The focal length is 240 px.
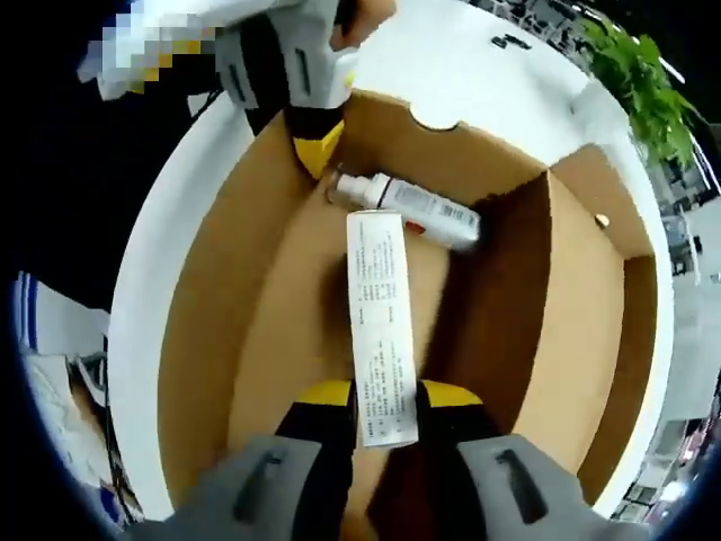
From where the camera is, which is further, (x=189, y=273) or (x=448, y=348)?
(x=448, y=348)

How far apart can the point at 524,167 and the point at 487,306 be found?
95 millimetres

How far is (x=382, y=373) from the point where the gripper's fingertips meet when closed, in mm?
29

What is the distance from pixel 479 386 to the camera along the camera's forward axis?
0.123m

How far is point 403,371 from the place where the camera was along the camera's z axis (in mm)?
103

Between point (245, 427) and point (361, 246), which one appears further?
point (245, 427)

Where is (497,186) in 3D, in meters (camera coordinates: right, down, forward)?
(0.083, -0.062, 0.141)

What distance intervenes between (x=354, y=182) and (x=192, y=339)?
152 mm

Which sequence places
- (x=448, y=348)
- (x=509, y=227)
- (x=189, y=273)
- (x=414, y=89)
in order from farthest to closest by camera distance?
(x=414, y=89) → (x=448, y=348) → (x=509, y=227) → (x=189, y=273)

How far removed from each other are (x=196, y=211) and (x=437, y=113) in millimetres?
285

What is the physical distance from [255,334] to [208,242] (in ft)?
0.303

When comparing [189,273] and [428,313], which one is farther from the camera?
[428,313]

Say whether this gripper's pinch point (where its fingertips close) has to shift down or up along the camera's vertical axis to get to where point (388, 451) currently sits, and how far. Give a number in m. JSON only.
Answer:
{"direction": "down", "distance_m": 0.086}

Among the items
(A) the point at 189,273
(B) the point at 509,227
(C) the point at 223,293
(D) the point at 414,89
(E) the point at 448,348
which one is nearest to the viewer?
(A) the point at 189,273

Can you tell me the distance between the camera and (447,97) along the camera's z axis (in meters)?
0.239

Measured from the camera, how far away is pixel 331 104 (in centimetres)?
9.4

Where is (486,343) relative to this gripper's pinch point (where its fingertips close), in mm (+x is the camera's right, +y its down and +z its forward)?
(57, -13, 6)

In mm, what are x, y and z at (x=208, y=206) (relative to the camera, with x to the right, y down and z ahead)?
(-159, -66, 177)

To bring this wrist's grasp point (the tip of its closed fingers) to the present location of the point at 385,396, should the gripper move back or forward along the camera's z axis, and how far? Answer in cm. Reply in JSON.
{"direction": "back", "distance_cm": 2.8}

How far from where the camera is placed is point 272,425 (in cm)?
14.6

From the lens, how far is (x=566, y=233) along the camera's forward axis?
107mm

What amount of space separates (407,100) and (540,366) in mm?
161

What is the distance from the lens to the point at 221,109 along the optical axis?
7.98 inches

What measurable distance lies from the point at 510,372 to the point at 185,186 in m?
0.320

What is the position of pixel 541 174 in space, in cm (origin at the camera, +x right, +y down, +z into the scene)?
(10.4, -6.5, 11.4)

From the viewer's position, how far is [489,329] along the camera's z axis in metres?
0.136

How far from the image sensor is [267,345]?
6.31 inches
